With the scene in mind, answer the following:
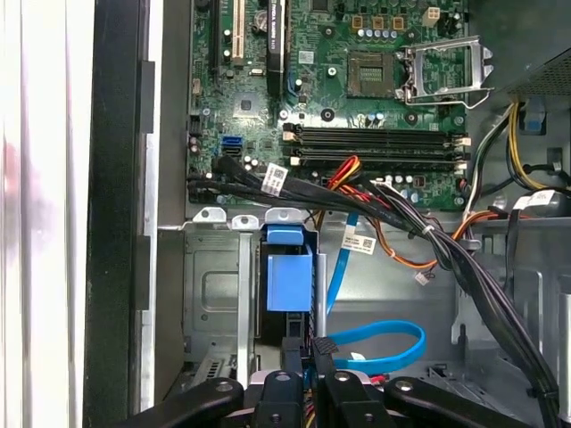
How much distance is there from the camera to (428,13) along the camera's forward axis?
0.306m

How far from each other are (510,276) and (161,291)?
0.247 meters

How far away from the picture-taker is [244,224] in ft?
0.539

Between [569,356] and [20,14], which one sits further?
[20,14]

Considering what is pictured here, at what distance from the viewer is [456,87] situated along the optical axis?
300mm

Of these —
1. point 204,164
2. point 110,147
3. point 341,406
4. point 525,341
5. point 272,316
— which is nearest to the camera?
point 341,406

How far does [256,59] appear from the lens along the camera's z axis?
0.309 metres

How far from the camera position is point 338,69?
313 mm

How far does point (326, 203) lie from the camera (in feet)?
0.792

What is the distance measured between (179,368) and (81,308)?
11.0 cm

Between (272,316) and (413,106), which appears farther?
(413,106)

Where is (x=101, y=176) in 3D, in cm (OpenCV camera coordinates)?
(-7.6, -1.7, 14.6)

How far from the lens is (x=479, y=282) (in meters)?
0.219

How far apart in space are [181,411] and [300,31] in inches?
12.33

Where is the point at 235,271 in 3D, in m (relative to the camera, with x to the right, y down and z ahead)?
(-0.042, 0.048, 0.318)

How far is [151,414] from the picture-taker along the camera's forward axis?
9.3cm

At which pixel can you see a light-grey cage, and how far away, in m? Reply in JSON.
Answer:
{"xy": [214, 290], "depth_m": 0.317}

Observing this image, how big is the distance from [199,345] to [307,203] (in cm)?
16.9
